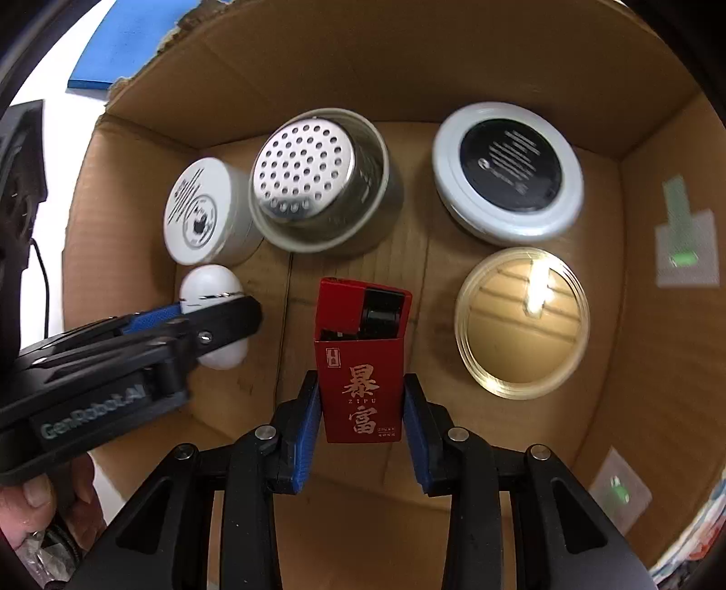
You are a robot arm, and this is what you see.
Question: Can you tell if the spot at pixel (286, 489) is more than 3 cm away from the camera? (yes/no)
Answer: Yes.

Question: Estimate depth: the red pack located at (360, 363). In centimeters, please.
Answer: 9.9 cm.

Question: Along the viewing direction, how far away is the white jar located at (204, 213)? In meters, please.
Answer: 0.115 m.

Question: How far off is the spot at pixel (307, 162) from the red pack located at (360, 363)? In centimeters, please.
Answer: 7.2 cm.

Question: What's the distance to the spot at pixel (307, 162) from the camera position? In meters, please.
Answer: 0.082 m.

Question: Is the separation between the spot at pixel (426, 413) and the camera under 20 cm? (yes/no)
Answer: Yes.

